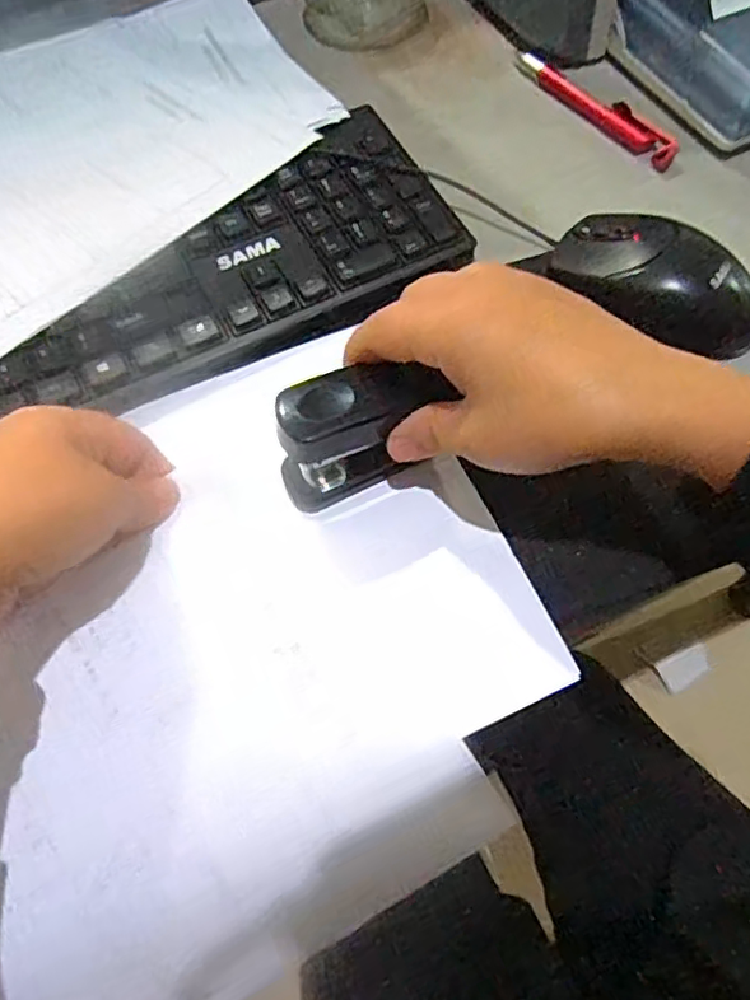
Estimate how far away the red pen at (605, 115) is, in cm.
45.8
